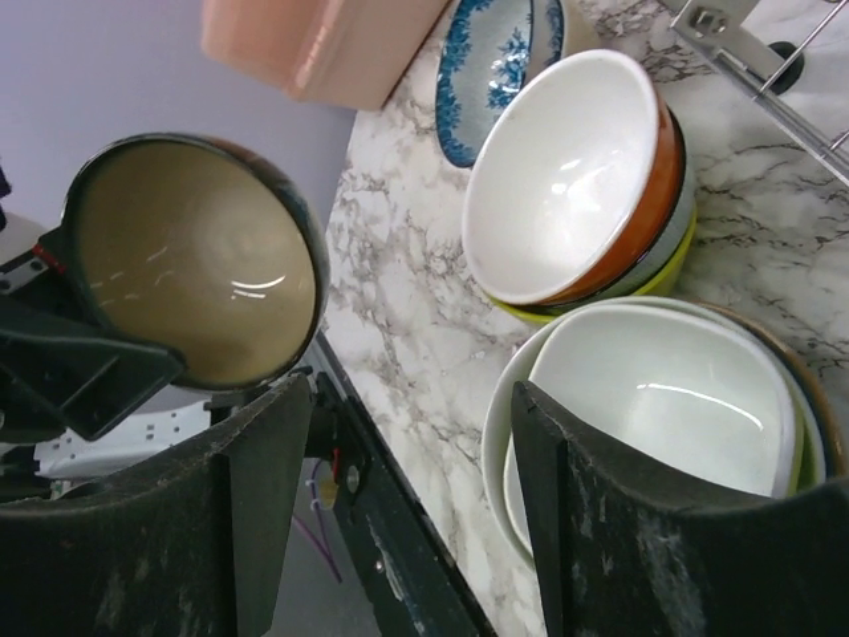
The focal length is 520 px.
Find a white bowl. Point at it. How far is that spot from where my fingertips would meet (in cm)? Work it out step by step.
Where the fingertips would meet: at (408, 390), depth ≈ 14.9 cm
White bowl: at (561, 171), depth ≈ 27.8 cm
Forward = object depth - fingertip depth = 27.8 - 14.9 = 12.9 cm
Right of the fingertips ≈ 7.7 cm
Down from the fingertips ≈ -10.0 cm
Distance = √(forward² + right² + down²) = √(12.9² + 7.7² + (-10.0)²) = 18.0 cm
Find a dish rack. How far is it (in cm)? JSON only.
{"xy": [762, 69], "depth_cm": 21.9}
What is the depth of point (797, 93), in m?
0.233
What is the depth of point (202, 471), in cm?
8.3
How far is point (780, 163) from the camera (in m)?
0.236
